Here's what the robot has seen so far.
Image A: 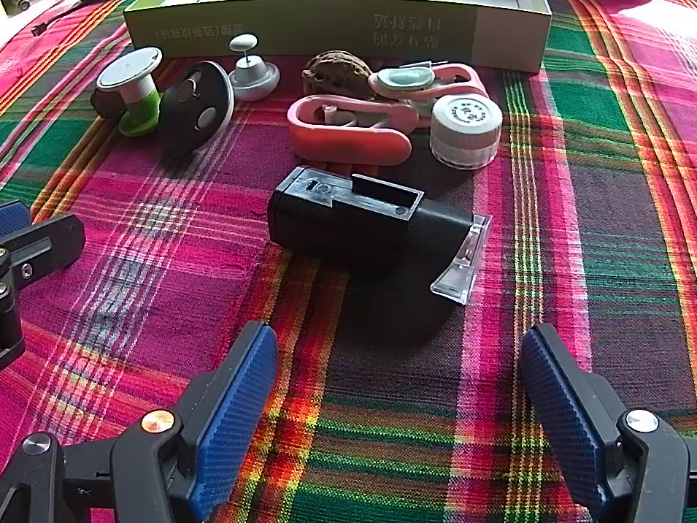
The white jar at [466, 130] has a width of 0.026 meters.
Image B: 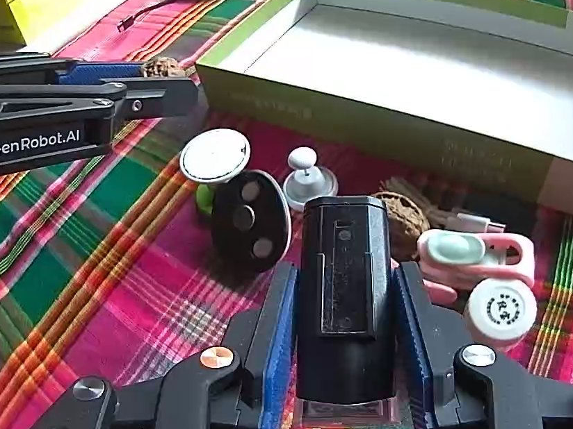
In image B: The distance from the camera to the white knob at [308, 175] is 0.195 meters.
